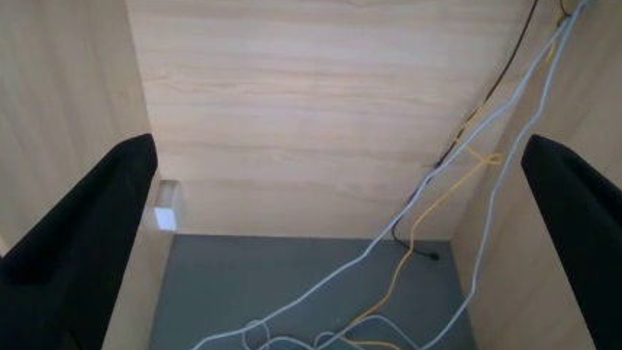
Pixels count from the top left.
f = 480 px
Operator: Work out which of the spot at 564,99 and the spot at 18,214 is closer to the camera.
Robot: the spot at 18,214
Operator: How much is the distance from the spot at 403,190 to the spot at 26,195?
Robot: 31.7in
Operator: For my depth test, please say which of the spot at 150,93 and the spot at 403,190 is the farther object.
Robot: the spot at 403,190
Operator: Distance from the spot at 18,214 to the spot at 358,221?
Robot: 32.6in
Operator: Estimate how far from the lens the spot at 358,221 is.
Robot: 47.6in
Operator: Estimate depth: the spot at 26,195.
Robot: 20.2in
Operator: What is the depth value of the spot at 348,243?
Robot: 48.9in
